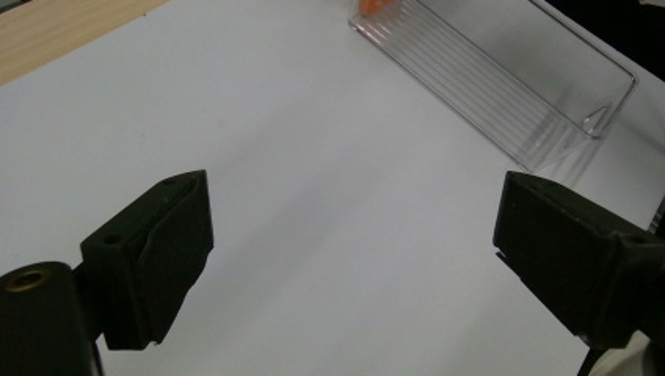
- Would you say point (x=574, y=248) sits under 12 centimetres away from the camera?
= yes
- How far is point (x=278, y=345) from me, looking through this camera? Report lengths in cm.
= 24.4
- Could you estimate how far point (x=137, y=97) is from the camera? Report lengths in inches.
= 11.7
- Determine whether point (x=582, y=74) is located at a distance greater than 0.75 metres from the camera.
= no
